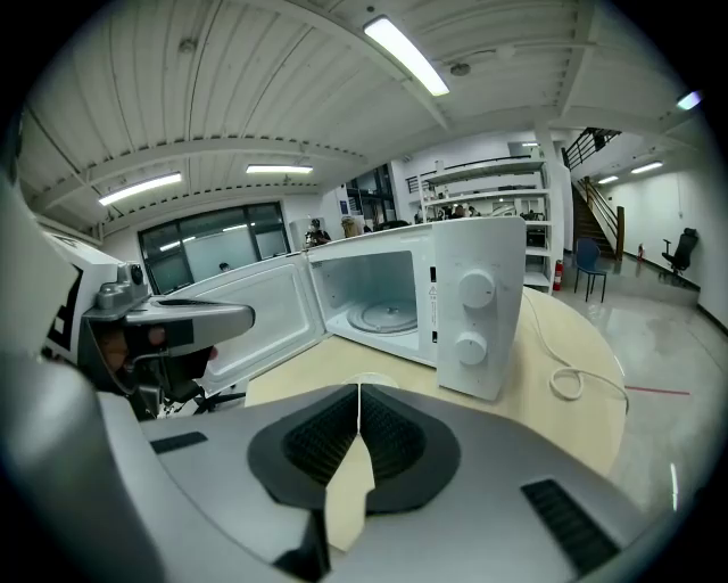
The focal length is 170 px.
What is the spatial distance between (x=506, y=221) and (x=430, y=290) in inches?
5.43

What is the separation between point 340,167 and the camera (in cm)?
373.9

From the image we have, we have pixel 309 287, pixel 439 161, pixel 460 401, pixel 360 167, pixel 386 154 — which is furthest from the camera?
pixel 360 167

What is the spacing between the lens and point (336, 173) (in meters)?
4.032

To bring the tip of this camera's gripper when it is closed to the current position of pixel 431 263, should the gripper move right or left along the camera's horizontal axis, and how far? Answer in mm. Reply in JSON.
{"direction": "right", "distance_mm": 107}

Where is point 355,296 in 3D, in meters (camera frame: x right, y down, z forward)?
(-0.015, -0.010, 0.585)

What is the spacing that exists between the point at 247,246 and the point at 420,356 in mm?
4981

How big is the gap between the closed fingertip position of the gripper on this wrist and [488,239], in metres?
0.178

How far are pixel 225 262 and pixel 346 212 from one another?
400.2 cm

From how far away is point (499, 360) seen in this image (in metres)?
0.171

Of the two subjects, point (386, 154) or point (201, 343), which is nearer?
point (201, 343)

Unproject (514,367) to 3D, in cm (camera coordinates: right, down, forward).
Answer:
(29.4, 12.8, 24.9)

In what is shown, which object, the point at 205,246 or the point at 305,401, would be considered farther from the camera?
the point at 205,246

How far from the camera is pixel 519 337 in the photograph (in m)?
0.314

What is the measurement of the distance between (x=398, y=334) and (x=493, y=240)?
266mm

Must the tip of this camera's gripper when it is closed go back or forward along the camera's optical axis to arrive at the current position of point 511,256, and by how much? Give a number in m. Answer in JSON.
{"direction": "forward", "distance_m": 0.025}

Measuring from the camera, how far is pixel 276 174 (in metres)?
3.238

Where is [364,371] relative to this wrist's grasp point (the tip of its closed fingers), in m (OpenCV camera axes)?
(0.017, 0.097, 0.238)

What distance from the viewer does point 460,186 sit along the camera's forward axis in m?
4.325

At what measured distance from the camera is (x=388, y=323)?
415mm

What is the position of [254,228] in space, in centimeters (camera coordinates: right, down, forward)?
(-281.8, -191.1, 399.3)

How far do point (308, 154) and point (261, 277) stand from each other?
333.5 centimetres

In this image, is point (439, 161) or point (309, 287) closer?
point (309, 287)

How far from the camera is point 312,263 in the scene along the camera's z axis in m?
0.441

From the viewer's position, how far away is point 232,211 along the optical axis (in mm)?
3529

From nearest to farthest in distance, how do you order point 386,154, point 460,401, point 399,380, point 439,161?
point 460,401 < point 399,380 < point 439,161 < point 386,154

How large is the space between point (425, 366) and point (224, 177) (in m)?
4.340
